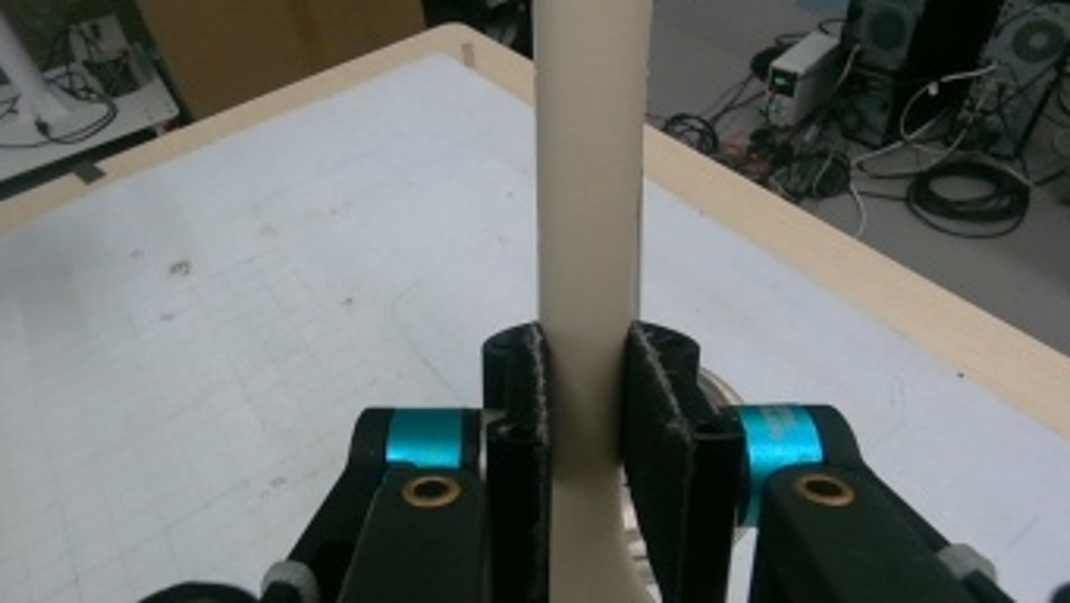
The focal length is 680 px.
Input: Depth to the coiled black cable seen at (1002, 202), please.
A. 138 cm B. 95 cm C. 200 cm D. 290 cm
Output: A
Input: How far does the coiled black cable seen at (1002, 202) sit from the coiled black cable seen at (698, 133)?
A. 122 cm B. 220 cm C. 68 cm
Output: C
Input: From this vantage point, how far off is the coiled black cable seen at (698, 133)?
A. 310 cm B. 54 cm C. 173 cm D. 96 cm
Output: C
